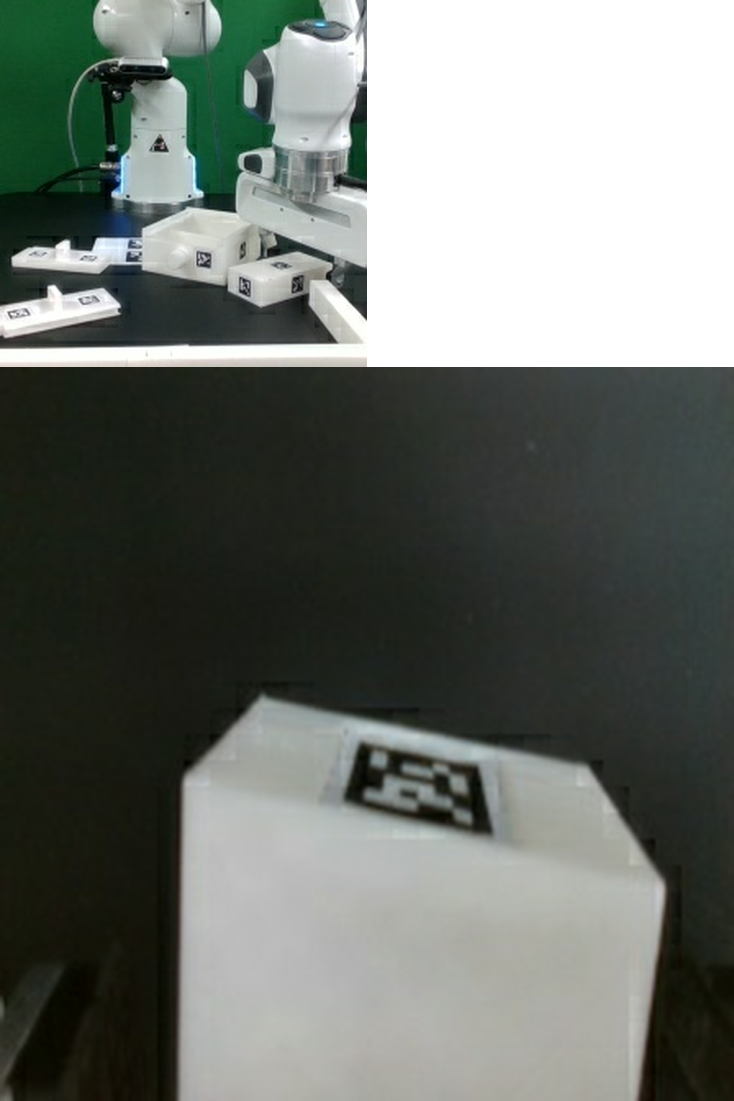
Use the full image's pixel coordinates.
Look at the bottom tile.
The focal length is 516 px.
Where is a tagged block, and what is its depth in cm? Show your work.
Position in the image: (411, 925)
Edge pixels: (181, 898), (662, 898)
Apparent span = 662 - 181 = 481 px
Real span ≈ 6.0 cm
Depth = focal length × real span / apparent span = 516 × 6.0 / 481 = 6.4 cm
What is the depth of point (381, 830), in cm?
6.5
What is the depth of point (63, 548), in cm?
9.5
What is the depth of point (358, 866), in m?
0.065
